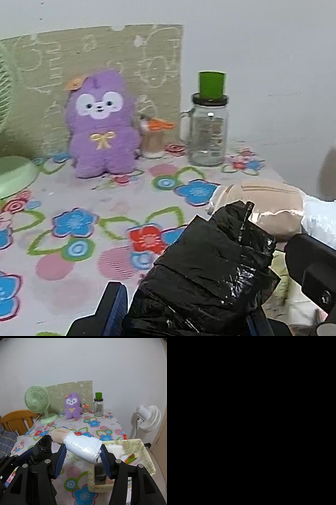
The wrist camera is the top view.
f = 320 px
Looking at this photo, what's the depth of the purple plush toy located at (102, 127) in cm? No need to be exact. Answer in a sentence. Along the camera's viewing axis, the purple plush toy located at (102, 127) is 58 centimetres out.
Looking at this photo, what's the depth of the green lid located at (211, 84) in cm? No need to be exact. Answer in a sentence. Along the camera's viewing axis, the green lid located at (211, 84) is 57 centimetres out.
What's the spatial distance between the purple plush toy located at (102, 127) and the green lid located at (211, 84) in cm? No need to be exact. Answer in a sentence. Going straight from the purple plush toy located at (102, 127) to the green lid located at (211, 84) covers 22 centimetres.
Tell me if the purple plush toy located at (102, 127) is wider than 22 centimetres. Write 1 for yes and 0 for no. 0
